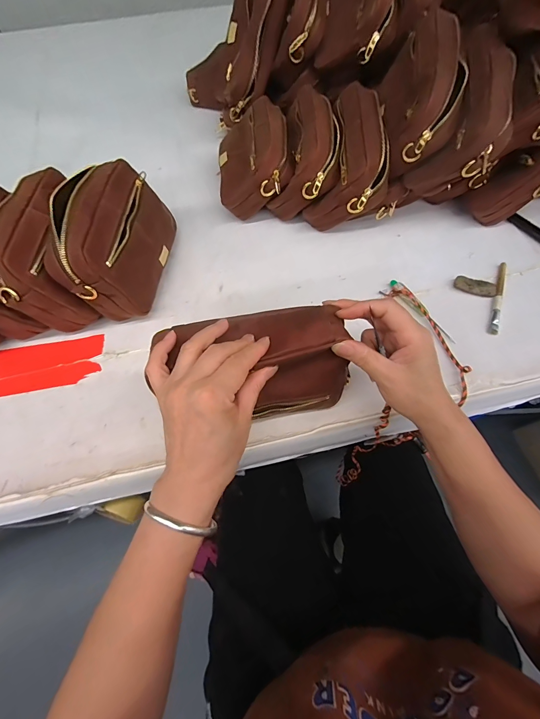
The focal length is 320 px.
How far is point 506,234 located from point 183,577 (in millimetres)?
626

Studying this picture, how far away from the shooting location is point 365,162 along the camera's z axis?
42.8 centimetres

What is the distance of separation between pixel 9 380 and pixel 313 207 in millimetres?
485

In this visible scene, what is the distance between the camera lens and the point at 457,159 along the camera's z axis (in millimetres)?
406

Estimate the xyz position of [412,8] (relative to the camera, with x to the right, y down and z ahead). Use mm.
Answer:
(200, -495, 452)

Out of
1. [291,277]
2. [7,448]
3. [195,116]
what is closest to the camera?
[7,448]

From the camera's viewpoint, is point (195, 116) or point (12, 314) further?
point (195, 116)

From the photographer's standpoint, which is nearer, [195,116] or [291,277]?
[291,277]

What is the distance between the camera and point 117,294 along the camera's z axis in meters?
0.39

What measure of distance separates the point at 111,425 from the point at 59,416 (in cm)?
6.7

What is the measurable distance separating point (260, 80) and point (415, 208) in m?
0.34

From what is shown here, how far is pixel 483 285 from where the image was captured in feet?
1.47

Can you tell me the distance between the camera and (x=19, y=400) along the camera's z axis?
39.7cm

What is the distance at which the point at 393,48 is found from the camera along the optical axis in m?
0.49

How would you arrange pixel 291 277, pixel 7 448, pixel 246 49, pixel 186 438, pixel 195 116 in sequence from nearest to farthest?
1. pixel 186 438
2. pixel 7 448
3. pixel 291 277
4. pixel 246 49
5. pixel 195 116

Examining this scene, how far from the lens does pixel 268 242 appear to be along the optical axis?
50.9cm

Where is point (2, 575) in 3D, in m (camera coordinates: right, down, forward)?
(-0.924, 0.747, 1.109)

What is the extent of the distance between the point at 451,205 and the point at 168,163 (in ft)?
1.65

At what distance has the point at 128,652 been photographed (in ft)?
0.73

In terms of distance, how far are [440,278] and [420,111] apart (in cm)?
21.2

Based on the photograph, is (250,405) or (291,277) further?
(291,277)

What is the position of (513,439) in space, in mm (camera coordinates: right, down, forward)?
(871, 286, 1150)

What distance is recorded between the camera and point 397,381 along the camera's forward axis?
11.02 inches
